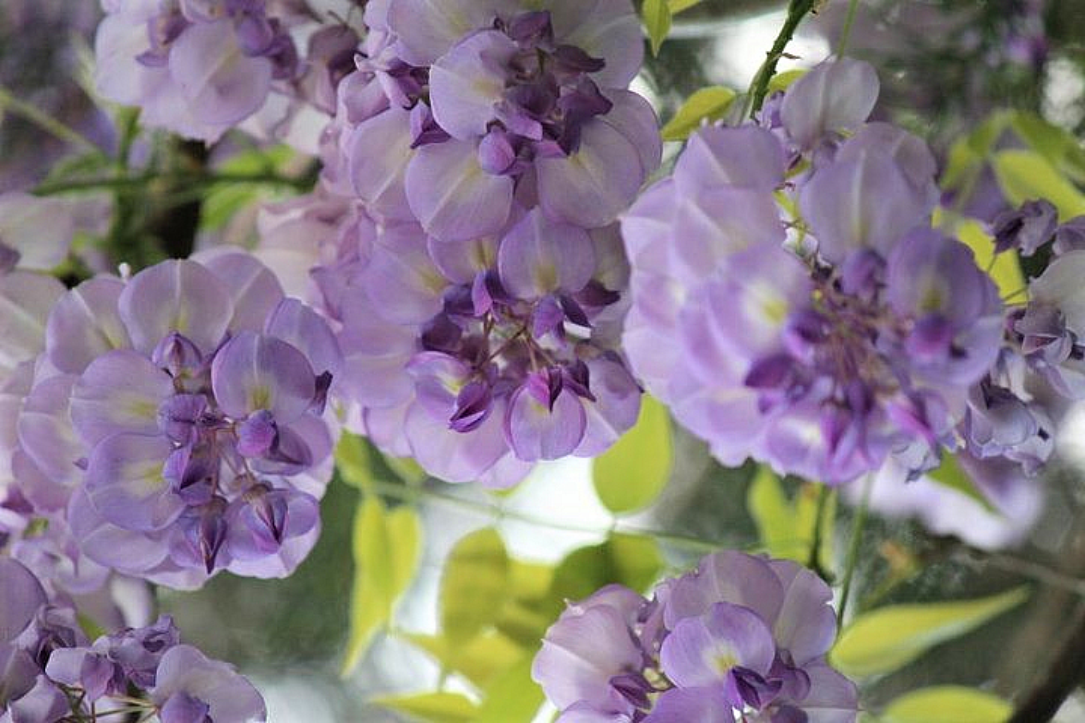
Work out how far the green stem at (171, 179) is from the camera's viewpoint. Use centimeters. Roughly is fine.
Roughly 69 cm from the viewpoint.
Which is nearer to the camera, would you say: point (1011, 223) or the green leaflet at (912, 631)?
That's point (1011, 223).
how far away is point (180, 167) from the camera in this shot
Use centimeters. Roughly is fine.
Close to 69 cm.
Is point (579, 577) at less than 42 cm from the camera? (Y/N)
N
